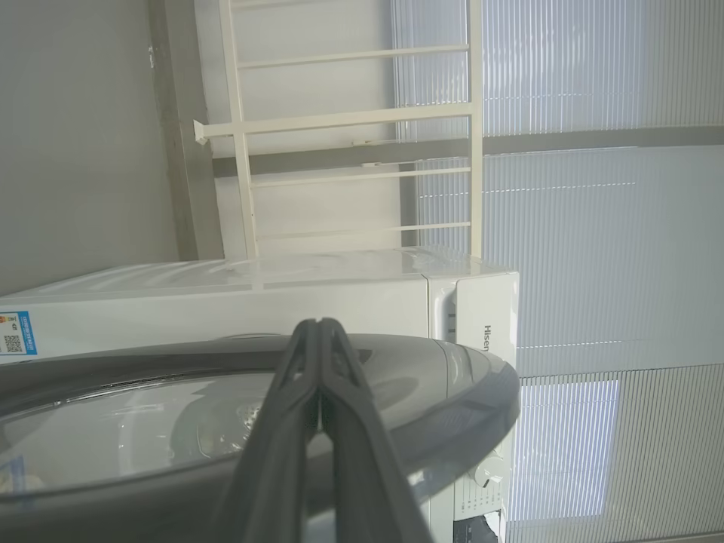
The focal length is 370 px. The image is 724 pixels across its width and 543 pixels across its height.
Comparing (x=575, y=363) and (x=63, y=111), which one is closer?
(x=63, y=111)

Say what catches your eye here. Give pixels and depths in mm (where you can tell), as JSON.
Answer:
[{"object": "white rack", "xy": [359, 121]}, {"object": "machine", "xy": [223, 302], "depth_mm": 451}]

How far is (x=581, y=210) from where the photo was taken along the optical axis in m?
1.30

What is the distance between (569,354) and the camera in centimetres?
142.9

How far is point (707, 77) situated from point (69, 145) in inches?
70.06

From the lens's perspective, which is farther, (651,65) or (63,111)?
(651,65)

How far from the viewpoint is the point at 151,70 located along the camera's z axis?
0.87m

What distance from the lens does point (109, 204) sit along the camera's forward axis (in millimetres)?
714

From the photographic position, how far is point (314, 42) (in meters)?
1.10

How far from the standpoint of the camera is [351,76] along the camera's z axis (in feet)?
3.72

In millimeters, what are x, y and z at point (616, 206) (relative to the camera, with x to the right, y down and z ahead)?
(859, -221, 1300)

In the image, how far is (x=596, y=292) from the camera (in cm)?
137.6

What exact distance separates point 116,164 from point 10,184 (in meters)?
0.25

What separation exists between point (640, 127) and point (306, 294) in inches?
52.65

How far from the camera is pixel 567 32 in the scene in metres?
1.14

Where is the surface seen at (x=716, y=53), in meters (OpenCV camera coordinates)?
(1.125, -0.693, 1.176)

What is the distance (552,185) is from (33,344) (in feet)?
4.60
